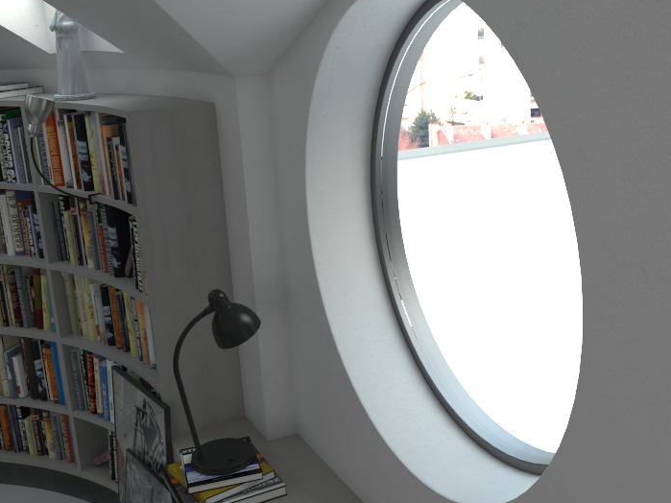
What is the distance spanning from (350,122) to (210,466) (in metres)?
1.33

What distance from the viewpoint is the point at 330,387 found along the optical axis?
3144mm

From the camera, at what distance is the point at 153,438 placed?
3.67m

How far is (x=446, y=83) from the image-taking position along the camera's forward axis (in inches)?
1138

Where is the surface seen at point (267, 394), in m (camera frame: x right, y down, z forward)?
(-0.27, 0.58, 3.48)

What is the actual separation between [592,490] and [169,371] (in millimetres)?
2131

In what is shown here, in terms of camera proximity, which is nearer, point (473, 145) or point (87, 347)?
point (87, 347)

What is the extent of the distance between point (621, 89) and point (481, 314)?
718 inches

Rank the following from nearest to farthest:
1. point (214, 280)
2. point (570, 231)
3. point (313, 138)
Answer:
point (313, 138), point (214, 280), point (570, 231)

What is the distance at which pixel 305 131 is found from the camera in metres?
2.95

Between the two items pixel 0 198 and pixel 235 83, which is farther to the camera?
pixel 0 198

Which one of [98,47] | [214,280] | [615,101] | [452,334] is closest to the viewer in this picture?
[615,101]

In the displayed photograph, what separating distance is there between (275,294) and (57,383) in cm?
163

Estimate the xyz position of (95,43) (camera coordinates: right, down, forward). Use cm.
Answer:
(-106, -92, 384)

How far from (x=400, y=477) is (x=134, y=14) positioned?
1722 mm

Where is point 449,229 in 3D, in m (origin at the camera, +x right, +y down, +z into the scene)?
(2.74, -0.52, 20.25)

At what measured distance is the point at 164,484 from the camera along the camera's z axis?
11.7ft

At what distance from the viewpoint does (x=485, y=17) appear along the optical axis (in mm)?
1896

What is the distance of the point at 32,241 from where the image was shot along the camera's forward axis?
13.9 ft

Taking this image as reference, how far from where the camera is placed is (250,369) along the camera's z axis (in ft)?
11.8

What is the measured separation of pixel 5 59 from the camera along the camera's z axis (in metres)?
4.27

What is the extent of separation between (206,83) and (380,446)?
1.60 m
